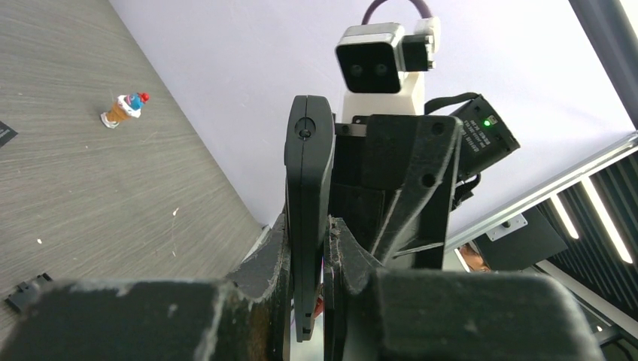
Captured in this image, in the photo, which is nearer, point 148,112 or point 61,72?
point 61,72

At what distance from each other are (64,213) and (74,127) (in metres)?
0.151

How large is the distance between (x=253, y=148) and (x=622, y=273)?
144.79 inches

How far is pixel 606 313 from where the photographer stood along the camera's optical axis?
3.348 meters

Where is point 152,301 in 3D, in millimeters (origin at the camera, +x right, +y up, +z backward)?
(-17, -12, -32)

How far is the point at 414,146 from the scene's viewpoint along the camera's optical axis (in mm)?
197

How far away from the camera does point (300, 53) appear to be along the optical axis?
0.803 m

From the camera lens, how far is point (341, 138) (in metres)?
0.238

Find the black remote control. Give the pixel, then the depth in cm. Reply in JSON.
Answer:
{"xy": [308, 173], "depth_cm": 9.3}

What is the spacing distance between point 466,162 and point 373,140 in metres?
0.094

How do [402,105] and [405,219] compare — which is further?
[402,105]

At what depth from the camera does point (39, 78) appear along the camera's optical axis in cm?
44.3

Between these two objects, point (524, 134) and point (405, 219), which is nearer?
point (405, 219)

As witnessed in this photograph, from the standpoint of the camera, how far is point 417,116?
202 mm

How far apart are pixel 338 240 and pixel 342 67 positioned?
157mm

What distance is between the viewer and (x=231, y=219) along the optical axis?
0.728 meters

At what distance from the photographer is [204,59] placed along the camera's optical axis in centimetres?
81.8

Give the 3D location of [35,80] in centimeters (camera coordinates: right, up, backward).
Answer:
(-38.3, 13.7, -43.5)
